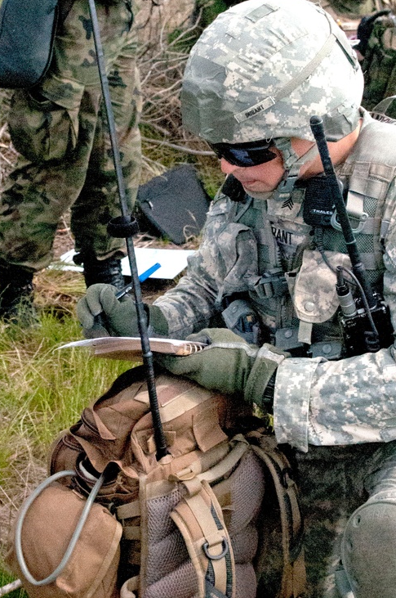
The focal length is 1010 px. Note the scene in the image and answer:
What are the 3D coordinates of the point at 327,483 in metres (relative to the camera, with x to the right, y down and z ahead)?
(0.32, 0.45, 2.55)

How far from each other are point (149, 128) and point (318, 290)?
12.3ft

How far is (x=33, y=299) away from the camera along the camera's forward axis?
13.5ft

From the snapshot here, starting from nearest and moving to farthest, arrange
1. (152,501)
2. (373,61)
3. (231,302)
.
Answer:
(152,501) < (231,302) < (373,61)

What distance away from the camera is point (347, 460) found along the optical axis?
8.24 ft

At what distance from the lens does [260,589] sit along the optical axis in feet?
8.07

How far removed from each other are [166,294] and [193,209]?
8.20ft

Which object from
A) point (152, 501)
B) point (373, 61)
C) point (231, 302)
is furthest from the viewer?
point (373, 61)

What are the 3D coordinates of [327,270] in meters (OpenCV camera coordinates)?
(0.29, -0.07, 2.30)

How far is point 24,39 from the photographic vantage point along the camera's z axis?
133 inches

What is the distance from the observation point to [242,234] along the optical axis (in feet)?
8.48

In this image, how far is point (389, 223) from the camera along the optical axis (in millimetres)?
2181

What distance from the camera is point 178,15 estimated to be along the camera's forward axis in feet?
20.5

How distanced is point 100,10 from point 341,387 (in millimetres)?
2062

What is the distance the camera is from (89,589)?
6.81 feet

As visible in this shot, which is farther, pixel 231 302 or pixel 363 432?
pixel 231 302

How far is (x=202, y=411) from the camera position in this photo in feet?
7.34

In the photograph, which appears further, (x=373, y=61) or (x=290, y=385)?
(x=373, y=61)

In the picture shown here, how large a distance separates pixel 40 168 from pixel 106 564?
79.7 inches

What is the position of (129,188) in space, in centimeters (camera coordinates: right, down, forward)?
(-28, -46, 419)

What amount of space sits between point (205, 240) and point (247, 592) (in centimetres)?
90

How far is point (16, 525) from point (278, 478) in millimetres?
595

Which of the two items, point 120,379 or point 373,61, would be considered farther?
point 373,61
